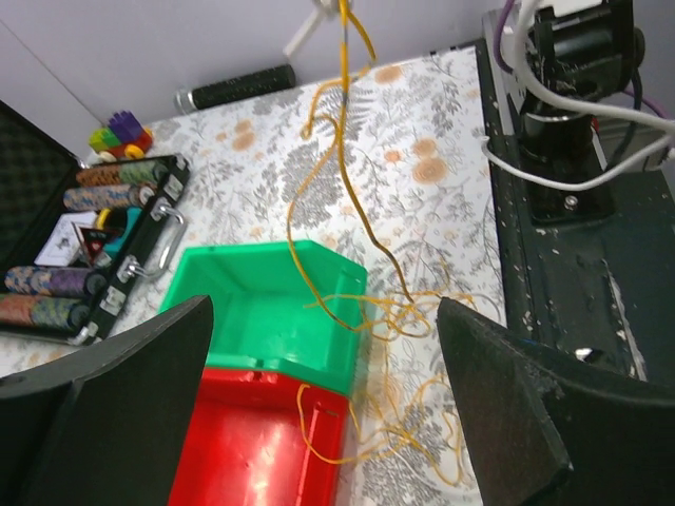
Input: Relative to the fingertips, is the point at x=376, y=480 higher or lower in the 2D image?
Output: lower
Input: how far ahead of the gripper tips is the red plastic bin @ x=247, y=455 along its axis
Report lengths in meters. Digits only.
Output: 0.014
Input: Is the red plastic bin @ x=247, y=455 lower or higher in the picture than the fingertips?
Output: lower
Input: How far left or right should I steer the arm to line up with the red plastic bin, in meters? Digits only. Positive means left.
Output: +0.070
